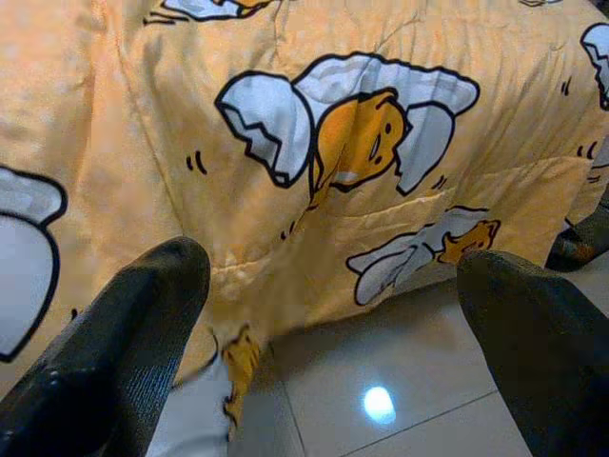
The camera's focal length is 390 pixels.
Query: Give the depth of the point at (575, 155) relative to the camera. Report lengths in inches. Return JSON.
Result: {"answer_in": 23}
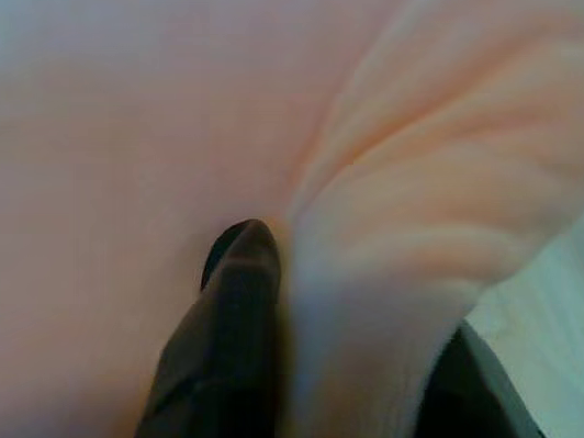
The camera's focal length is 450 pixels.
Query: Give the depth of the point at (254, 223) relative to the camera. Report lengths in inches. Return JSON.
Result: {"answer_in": 3}
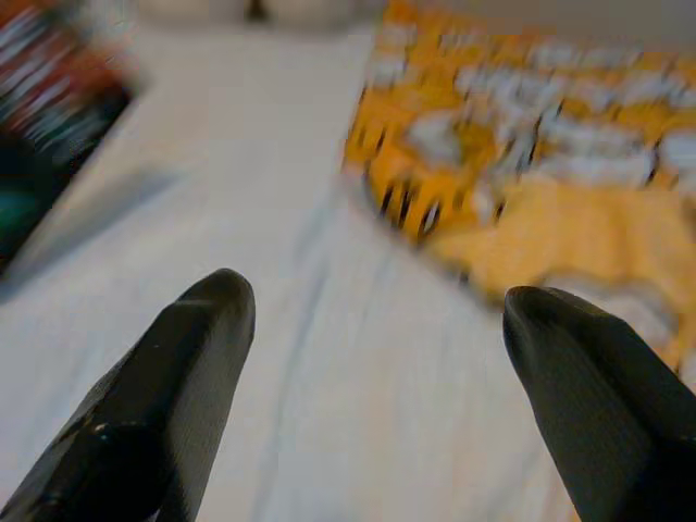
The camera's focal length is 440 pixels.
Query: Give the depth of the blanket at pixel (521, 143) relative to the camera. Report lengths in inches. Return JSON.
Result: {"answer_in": 20}
